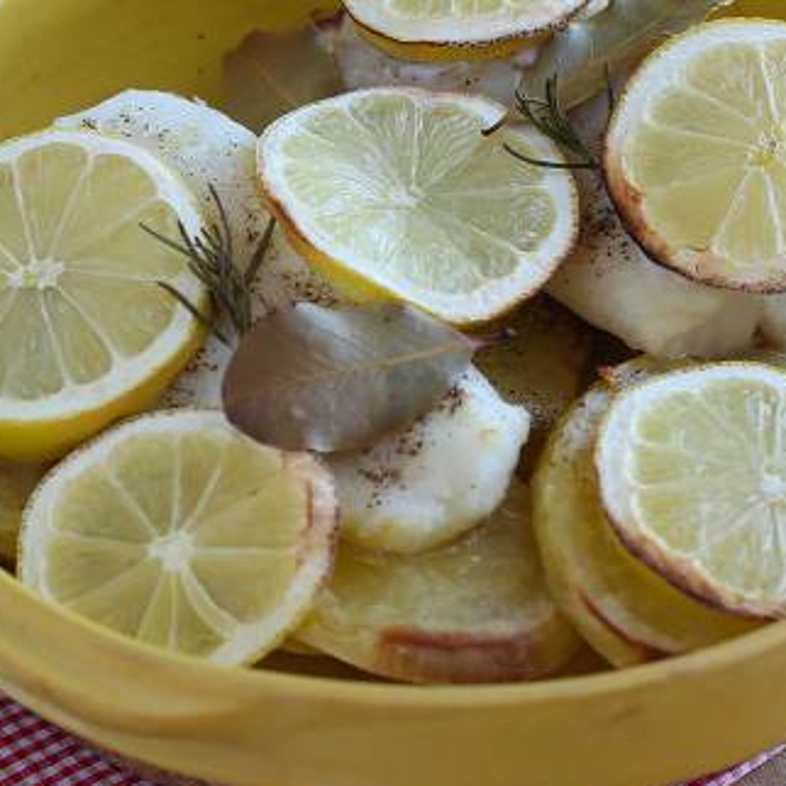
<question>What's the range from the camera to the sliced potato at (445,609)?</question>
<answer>486 millimetres</answer>
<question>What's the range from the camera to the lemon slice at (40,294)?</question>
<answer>509 millimetres</answer>
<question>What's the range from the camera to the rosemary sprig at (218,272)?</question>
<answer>511 millimetres</answer>
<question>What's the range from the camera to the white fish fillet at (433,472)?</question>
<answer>490 millimetres</answer>
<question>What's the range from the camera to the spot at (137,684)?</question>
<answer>454 millimetres</answer>
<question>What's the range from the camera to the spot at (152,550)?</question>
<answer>476 millimetres</answer>
